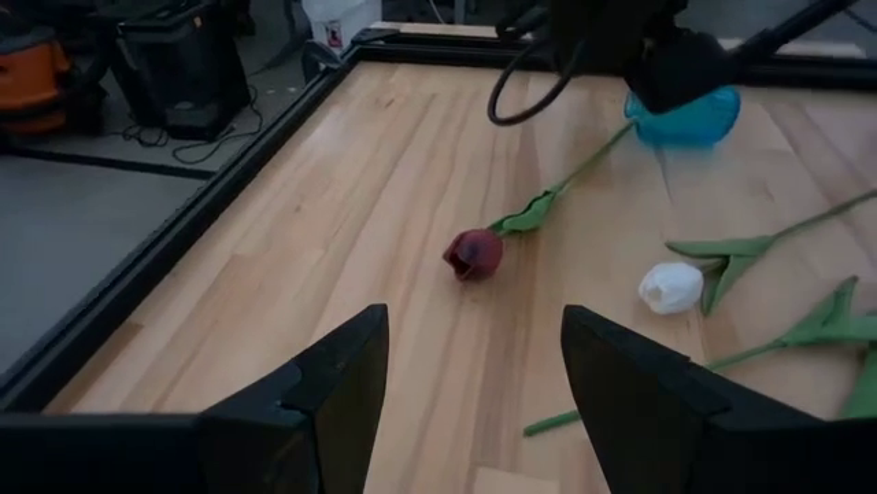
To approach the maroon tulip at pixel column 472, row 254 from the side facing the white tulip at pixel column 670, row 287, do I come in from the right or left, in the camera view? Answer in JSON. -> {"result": "right"}
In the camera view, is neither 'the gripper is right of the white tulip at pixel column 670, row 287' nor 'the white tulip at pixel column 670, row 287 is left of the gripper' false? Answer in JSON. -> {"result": "no"}
